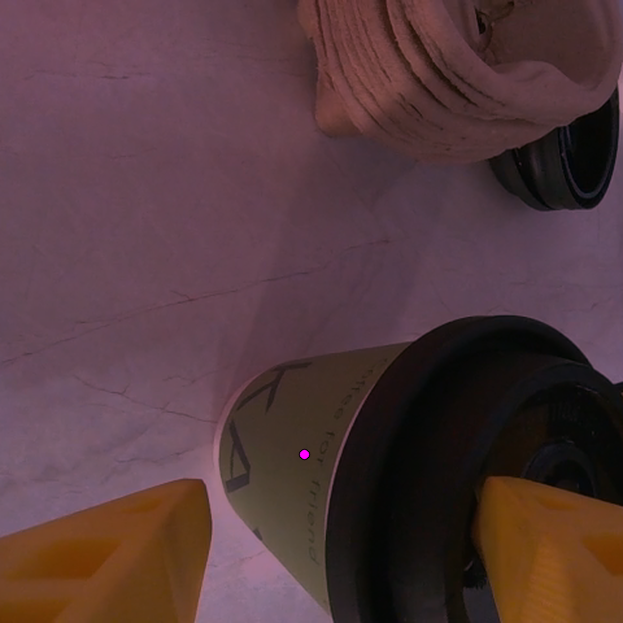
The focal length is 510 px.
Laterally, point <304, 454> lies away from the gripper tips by 1 centimetre to the left.
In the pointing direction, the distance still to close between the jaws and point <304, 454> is 2 centimetres.
